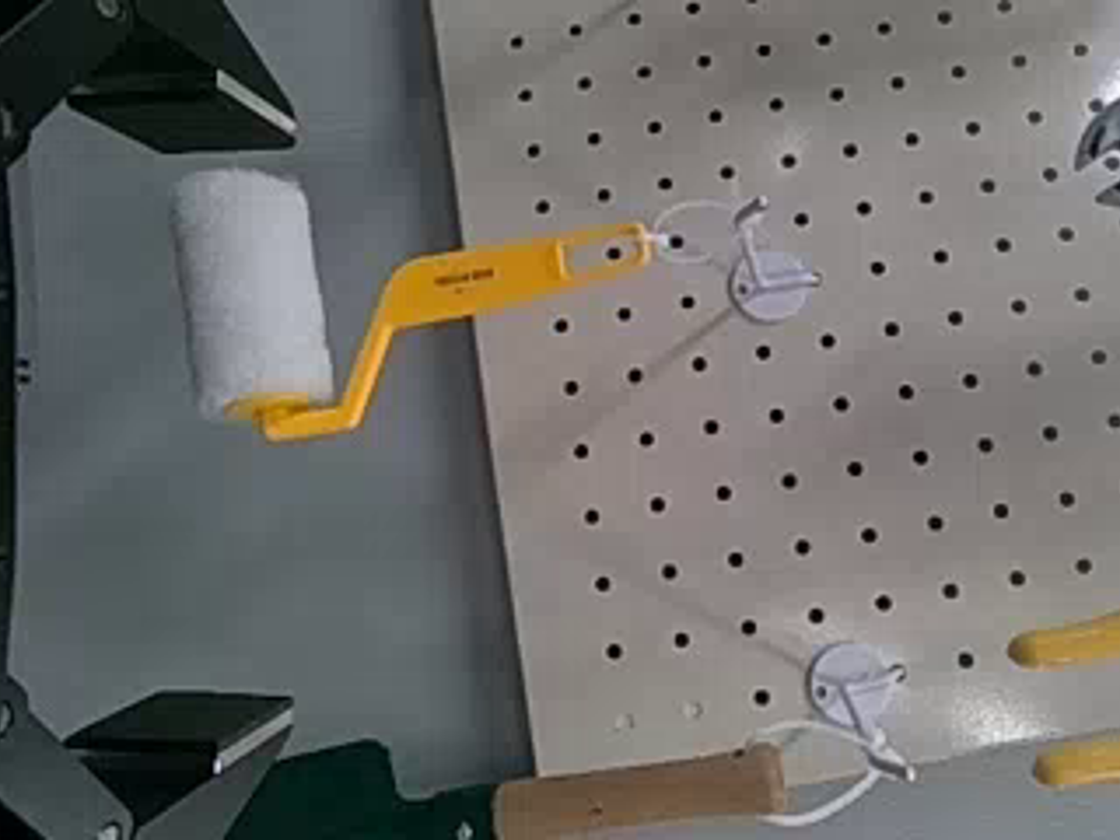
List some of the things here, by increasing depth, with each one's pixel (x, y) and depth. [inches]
- yellow paint roller: [243, 239], 9.6 in
- white hook: [852, 687], 12.4 in

